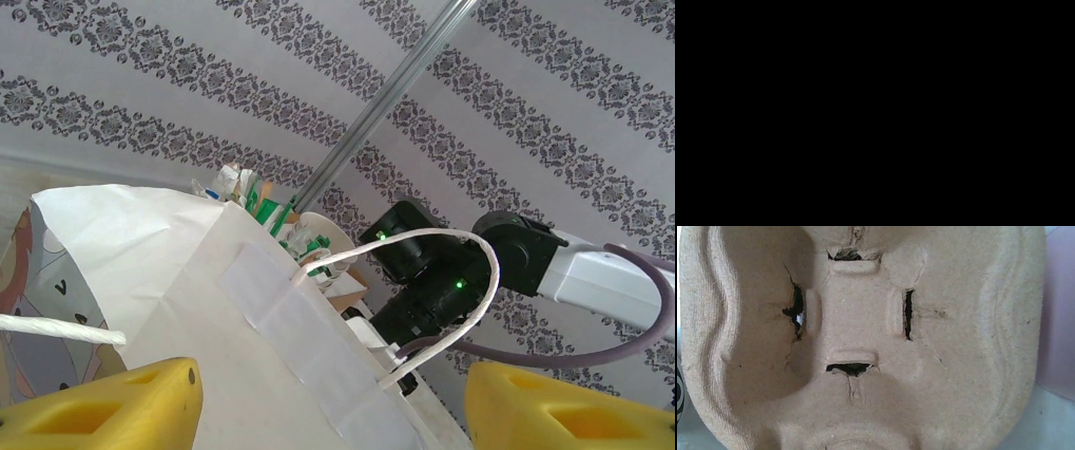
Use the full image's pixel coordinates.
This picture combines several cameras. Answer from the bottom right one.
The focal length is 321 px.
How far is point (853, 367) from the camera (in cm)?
13.3
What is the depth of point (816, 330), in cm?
13.1
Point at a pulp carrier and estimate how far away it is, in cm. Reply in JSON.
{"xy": [857, 319], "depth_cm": 13.2}
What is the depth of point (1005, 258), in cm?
9.1
